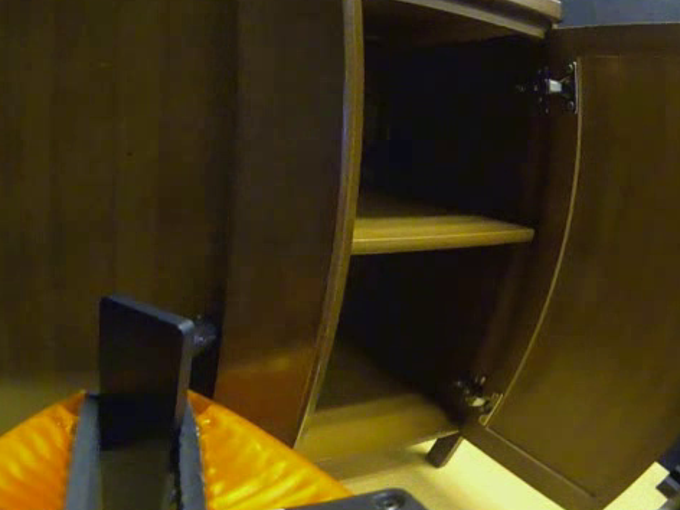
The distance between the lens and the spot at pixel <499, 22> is 364 mm.
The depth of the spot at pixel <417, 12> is 357 mm.
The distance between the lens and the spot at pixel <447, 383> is 608 mm.
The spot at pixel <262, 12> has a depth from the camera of 112 mm.
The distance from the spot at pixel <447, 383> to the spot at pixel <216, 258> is 544 mm.
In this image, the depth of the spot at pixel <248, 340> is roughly 141 mm.
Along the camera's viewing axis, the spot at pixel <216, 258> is 142 mm out.
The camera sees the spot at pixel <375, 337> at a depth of 787 mm.
